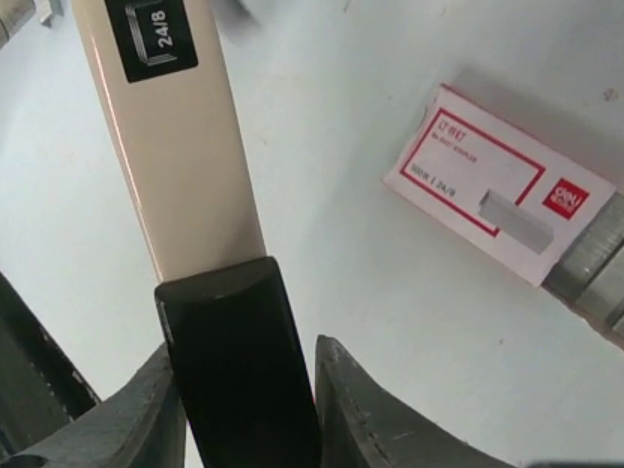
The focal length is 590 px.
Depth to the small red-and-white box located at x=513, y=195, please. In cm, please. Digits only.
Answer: 18.5
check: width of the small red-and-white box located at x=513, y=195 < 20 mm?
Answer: no
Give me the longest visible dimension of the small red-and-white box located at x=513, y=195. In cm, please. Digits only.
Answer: 6.2
